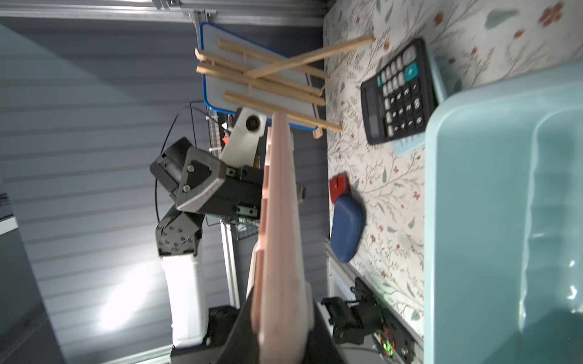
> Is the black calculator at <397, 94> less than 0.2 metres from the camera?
No
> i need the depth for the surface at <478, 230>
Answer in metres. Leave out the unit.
0.19
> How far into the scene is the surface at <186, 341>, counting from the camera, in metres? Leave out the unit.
0.37
